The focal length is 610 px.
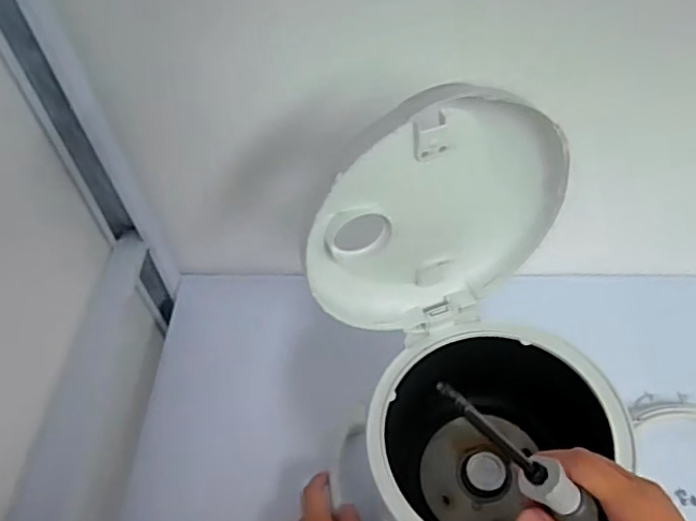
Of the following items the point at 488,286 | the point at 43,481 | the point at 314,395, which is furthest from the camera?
the point at 314,395

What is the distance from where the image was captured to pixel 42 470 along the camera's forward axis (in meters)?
0.580

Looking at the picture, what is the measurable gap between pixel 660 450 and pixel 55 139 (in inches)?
26.45

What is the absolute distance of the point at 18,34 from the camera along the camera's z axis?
537mm

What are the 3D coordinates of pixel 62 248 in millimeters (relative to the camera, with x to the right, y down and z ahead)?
(-275, -11, 618)

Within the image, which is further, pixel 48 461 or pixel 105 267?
pixel 105 267

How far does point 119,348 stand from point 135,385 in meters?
0.085

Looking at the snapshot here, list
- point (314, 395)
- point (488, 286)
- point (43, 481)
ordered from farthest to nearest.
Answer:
point (314, 395), point (43, 481), point (488, 286)

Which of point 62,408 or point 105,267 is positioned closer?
point 62,408

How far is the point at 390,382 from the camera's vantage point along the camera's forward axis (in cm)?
48.5

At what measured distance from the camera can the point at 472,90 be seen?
1.181 feet

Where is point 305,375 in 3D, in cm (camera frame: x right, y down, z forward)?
(-4.7, 13.0, 68.7)

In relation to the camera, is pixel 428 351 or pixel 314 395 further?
pixel 314 395

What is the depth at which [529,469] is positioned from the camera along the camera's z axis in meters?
0.334

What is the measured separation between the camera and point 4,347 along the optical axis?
55.3 centimetres

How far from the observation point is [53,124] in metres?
0.591

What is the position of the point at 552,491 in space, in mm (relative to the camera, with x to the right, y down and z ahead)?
(114, 129, 326)

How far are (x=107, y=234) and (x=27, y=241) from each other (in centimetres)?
11.7

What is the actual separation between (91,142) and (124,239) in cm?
14.1

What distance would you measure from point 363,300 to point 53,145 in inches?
13.30

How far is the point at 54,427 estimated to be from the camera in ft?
1.964

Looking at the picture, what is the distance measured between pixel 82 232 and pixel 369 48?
374 millimetres

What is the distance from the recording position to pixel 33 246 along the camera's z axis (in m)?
0.586
